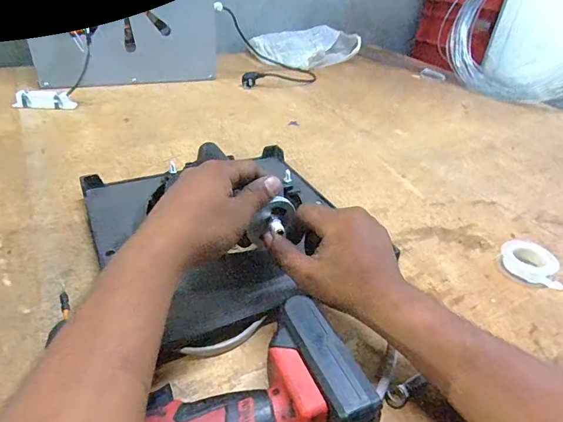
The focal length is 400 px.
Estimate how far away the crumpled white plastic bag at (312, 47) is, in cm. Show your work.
Edge pixels: (259, 52), (361, 37)
True span: about 33.5 cm
Apparent span = sqrt((361 - 259)^2 + (52 - 37)^2) = 103 px
Distance = focal length * true span / apparent span = 400 * 33.5 / 103 = 130.1 cm
